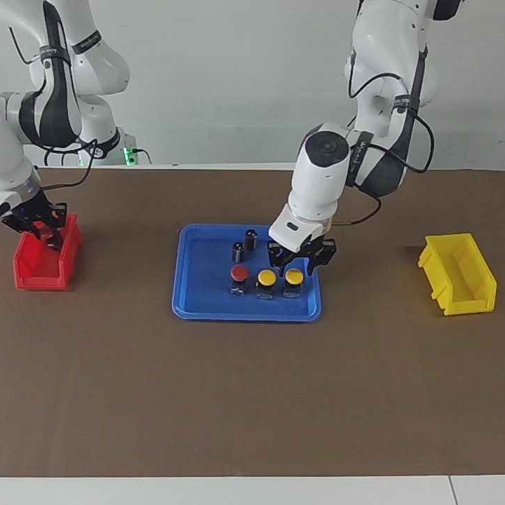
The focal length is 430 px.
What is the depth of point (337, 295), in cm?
101.2
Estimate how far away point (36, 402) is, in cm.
85.5
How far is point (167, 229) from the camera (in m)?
1.11
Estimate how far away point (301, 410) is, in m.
0.86
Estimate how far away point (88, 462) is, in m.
0.79
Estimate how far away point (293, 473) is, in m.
0.79
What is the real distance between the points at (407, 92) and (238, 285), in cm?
51.6
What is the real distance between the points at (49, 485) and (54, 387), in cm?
17.9
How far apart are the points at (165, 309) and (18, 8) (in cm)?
64.2
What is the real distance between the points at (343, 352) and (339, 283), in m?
0.17
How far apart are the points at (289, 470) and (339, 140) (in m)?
0.59
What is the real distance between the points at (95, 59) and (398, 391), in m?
1.04
